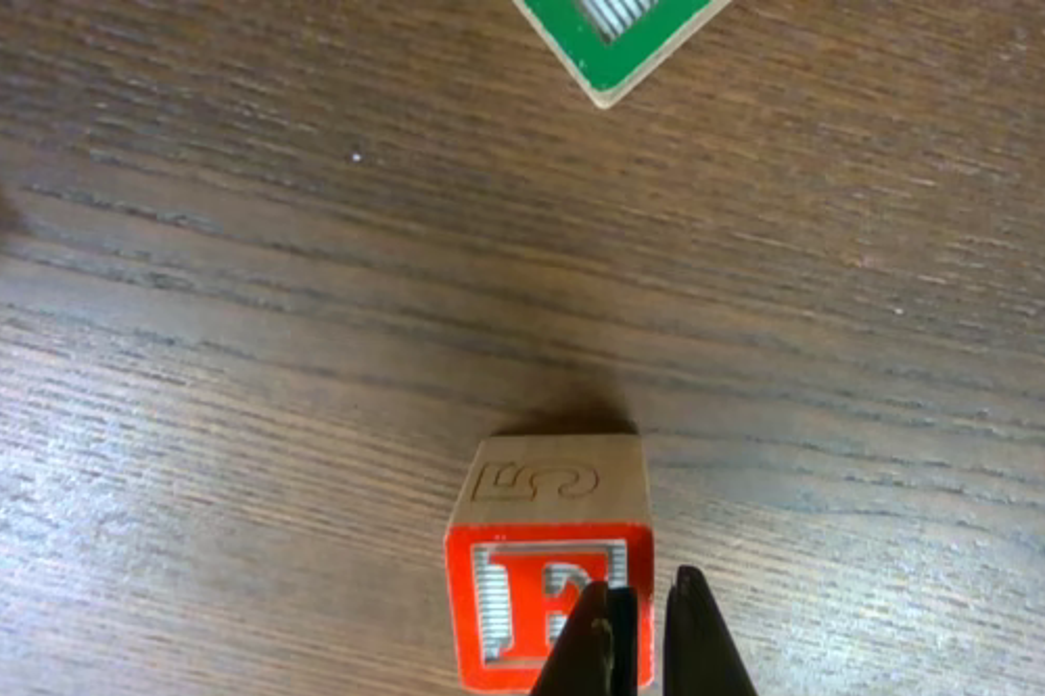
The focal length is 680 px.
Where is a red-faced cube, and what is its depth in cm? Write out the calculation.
Position in the image: (552, 521)
Edges: (448, 565), (653, 561)
Size in the image = √((653 − 448)² + (565 − 561)²) = 205 px
Actual size ≈ 3.0 cm
Depth = focal length × actual size / size in the image = 680 × 3.0 / 205 = 10.0 cm
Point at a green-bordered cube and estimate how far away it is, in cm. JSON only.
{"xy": [613, 38], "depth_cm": 7.7}
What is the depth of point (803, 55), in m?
0.106
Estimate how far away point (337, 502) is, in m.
0.129
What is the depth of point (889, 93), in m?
0.108
